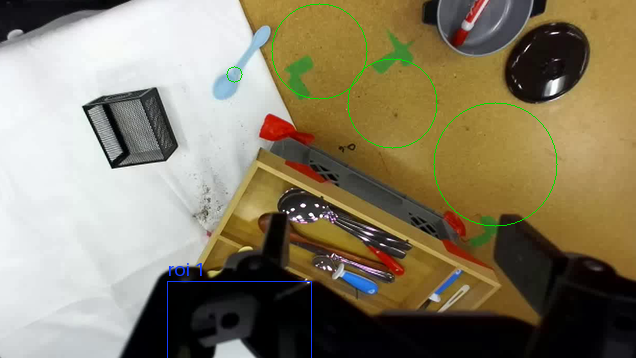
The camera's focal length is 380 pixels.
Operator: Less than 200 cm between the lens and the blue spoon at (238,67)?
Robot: Yes
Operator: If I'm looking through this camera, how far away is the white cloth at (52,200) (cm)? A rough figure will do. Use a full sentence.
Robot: The photo places the white cloth at (52,200) at a depth of 77 cm.
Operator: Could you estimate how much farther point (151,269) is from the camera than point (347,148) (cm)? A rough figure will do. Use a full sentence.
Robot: The distance from the camera to point (151,269) exceeds that to point (347,148) by 15 cm.
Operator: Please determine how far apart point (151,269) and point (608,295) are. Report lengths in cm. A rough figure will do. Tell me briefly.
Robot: Straight-line distance, point (151,269) to point (608,295): 88 cm.
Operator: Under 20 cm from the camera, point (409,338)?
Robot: Yes
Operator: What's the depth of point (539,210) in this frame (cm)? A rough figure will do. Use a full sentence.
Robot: Point (539,210) has a depth from the camera of 72 cm.
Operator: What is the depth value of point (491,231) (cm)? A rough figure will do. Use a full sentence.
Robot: Seen from the camera, point (491,231) lies at a depth of 75 cm.
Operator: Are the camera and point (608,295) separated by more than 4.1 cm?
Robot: Yes
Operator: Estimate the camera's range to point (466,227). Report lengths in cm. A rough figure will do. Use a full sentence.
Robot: The depth at point (466,227) is 75 cm.
